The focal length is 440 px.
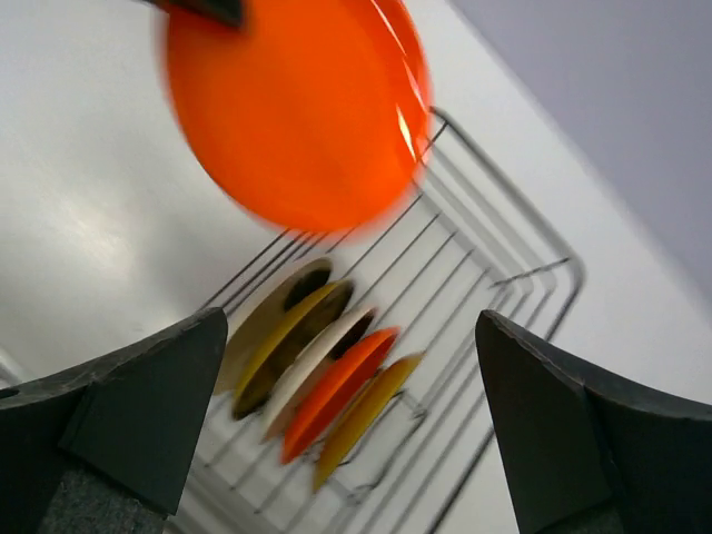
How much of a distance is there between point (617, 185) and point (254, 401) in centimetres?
63.6

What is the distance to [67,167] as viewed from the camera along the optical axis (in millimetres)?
410

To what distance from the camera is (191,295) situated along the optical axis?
0.421 metres

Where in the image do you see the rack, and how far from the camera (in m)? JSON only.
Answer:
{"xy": [523, 239], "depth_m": 0.583}

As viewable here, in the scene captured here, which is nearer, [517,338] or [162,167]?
[517,338]

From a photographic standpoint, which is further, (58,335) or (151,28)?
(151,28)

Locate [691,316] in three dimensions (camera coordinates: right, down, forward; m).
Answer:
(0.503, 0.081, 0.666)

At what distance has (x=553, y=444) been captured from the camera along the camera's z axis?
8.7 centimetres

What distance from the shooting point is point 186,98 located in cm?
18.8

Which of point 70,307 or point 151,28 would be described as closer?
point 70,307

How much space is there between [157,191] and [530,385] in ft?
1.398

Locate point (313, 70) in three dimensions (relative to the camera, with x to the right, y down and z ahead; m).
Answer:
(-0.028, -0.103, 0.231)

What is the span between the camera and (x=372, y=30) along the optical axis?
24.7cm

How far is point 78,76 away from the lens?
434mm

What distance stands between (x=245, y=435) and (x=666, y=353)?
593 millimetres

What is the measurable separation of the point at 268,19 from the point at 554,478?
0.729 feet

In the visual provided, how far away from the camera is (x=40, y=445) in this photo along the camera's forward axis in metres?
0.066

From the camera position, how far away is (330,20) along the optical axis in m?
0.236
